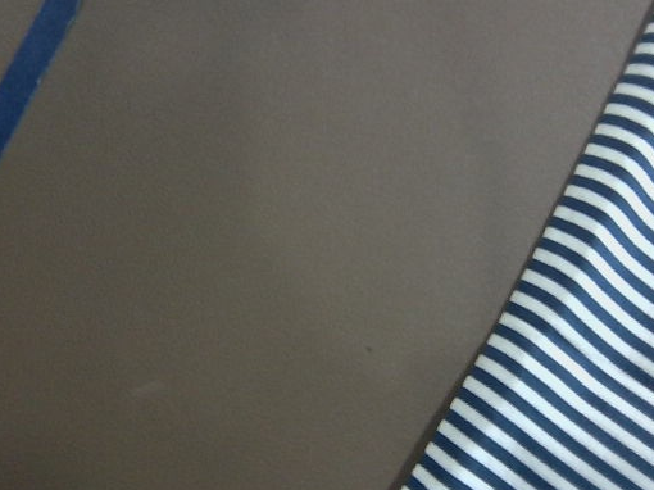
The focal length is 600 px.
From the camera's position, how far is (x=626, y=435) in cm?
15.0

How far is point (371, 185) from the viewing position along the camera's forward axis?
0.158 meters

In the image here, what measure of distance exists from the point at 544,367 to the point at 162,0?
140mm

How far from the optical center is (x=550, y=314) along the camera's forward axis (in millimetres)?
151

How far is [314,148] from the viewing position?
0.159m

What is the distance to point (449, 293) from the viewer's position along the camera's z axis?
0.155 m

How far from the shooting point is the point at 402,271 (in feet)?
0.511

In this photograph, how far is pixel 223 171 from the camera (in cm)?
15.8

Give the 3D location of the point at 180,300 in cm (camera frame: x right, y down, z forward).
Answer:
(-3.8, 1.5, 15.5)

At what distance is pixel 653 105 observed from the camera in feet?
0.512

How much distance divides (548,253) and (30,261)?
135 mm

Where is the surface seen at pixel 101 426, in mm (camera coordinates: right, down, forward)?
(-57, 46, 152)

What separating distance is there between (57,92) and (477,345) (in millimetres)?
131

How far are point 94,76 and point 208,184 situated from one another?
0.043m

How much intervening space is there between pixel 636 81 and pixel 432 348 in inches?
3.51

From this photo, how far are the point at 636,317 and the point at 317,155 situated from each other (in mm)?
92

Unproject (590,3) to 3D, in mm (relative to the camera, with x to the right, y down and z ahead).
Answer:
(72, -66, 163)

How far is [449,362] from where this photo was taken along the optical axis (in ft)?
0.505
